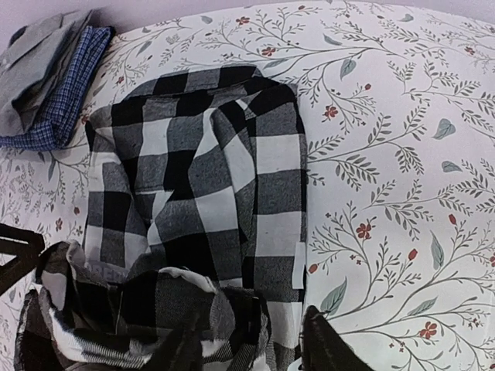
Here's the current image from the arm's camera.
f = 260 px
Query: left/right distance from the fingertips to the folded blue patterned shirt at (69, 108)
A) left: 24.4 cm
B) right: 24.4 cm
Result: A
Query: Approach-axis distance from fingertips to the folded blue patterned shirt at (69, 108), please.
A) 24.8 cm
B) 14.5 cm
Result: A
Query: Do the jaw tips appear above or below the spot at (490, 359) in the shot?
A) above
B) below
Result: A
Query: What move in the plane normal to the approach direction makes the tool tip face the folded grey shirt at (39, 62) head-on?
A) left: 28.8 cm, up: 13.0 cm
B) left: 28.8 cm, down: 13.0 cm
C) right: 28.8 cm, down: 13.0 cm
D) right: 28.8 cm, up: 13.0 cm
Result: A
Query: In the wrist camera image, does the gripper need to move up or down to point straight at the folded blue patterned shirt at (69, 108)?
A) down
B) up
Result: B
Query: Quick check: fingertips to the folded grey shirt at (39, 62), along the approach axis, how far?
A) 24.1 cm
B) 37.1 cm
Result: A
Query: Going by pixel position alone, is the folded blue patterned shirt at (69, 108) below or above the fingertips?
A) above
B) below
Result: A
